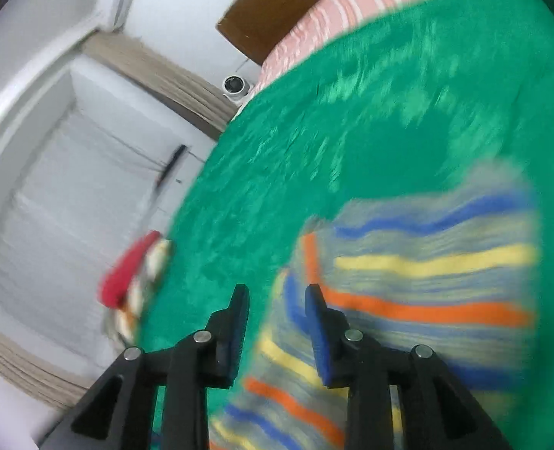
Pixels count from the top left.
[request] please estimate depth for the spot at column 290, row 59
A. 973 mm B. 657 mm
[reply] A.
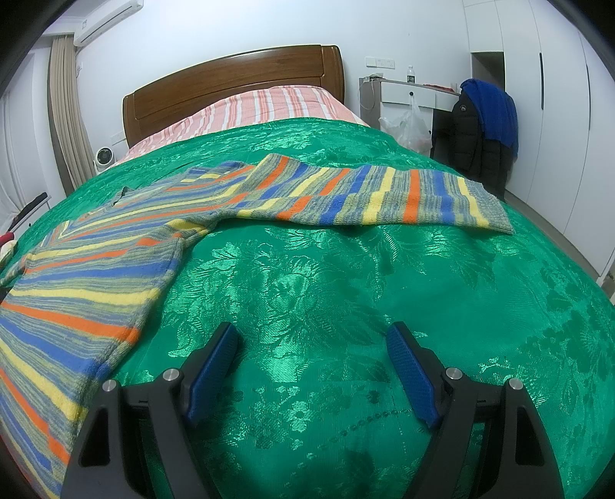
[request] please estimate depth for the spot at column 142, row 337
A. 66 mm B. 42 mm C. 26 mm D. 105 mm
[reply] D.
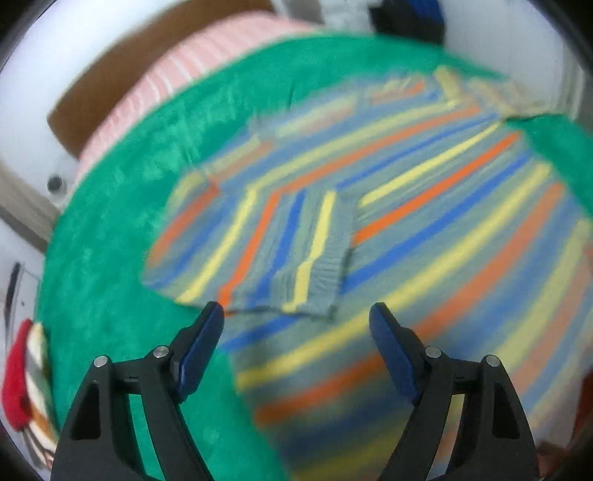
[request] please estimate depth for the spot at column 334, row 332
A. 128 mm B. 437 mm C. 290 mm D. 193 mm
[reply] A.
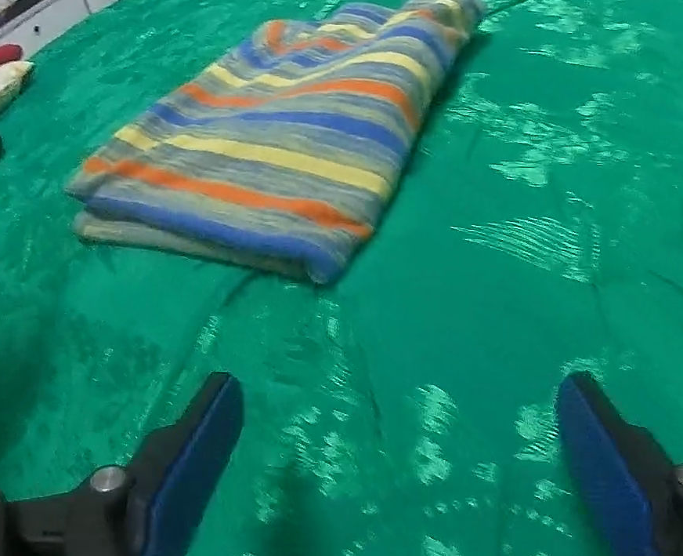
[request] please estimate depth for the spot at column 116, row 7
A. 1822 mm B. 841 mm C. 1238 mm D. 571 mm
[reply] B.
